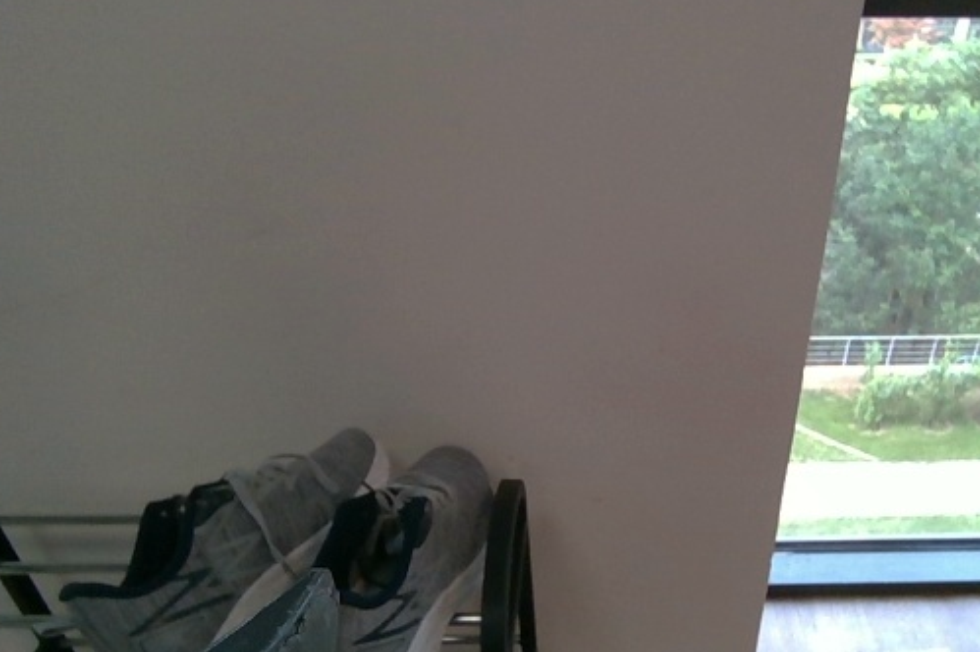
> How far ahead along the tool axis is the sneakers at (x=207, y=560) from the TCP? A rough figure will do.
281 millimeters
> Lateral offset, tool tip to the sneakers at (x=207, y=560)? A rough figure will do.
241 millimeters left
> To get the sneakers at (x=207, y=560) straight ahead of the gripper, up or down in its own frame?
down
